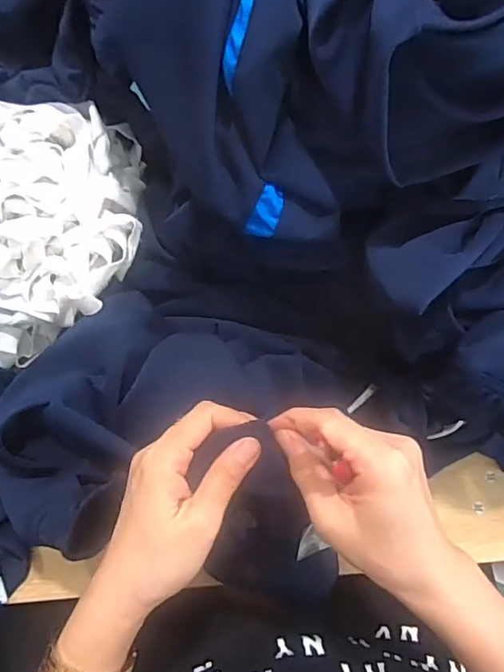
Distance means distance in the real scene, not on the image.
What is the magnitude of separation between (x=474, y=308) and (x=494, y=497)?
20.9 centimetres

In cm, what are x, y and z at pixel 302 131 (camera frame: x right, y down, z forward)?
(3.5, -14.3, 36.2)

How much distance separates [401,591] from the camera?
0.269 metres

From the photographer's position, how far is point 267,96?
0.333m

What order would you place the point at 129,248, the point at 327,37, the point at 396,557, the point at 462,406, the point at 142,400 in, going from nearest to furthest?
the point at 396,557 < the point at 327,37 < the point at 462,406 < the point at 142,400 < the point at 129,248

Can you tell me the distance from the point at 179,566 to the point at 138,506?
0.039 metres

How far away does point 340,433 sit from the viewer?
279mm

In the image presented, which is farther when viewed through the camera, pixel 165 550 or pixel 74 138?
pixel 74 138

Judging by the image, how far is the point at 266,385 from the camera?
444 mm

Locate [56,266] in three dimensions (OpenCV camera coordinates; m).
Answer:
(-0.164, -0.058, 0.433)

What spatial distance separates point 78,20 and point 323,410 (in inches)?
13.71

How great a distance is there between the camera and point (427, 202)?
35.3 centimetres

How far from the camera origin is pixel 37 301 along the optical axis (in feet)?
1.457

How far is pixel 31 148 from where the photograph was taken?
44.3 cm

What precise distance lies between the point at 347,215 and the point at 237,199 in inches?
3.48

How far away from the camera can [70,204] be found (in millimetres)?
440

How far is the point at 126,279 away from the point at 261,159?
0.632 ft

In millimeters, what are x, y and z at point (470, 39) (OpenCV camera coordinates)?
(118, -159, 280)

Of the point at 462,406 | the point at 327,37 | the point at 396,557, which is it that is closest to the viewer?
the point at 396,557

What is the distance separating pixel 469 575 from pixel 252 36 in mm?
342

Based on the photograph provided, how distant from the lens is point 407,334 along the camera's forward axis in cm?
37.8

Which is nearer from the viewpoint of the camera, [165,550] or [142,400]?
[165,550]

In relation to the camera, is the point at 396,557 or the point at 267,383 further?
the point at 267,383
